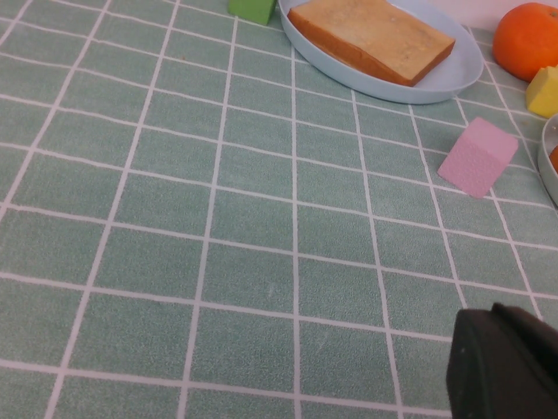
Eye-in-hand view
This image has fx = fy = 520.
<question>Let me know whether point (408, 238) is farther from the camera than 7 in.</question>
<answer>yes</answer>
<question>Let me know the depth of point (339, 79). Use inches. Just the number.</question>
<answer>15.6</answer>
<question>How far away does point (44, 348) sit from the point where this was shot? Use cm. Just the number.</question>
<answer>20.1</answer>
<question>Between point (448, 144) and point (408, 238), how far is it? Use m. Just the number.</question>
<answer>0.117</answer>
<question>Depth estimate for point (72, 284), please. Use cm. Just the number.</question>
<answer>22.2</answer>
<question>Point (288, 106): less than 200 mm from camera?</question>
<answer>no</answer>
